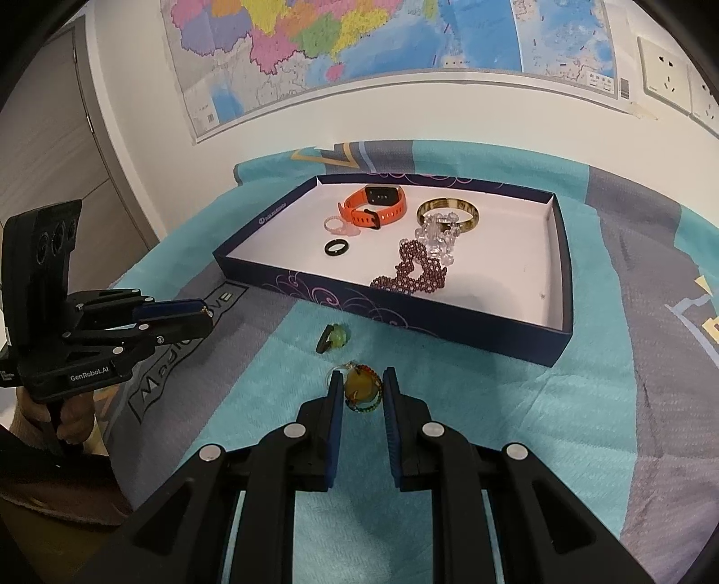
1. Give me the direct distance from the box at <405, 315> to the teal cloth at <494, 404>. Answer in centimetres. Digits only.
7.4
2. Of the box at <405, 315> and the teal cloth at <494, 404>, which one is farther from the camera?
box
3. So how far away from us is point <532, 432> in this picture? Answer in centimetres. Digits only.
11.0
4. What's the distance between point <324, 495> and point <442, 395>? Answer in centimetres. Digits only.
8.1
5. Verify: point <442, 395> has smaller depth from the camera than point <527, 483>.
no
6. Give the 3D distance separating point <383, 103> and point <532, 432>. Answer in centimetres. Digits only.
43.5
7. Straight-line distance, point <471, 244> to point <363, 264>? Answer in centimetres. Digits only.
9.5
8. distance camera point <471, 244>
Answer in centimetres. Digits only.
21.9
